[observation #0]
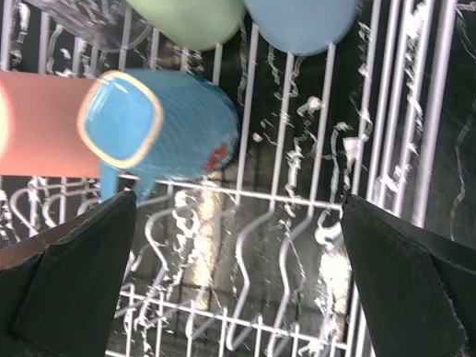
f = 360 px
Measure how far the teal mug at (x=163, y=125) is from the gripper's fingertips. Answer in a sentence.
The teal mug at (x=163, y=125) sits 7 centimetres from the gripper's fingertips.
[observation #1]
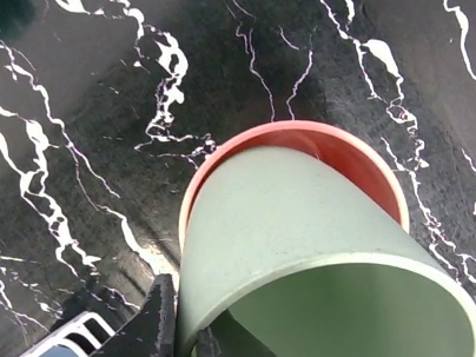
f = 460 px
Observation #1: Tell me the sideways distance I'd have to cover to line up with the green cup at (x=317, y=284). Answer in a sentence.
The left-right offset of the green cup at (x=317, y=284) with respect to the end effector is 5 centimetres right.
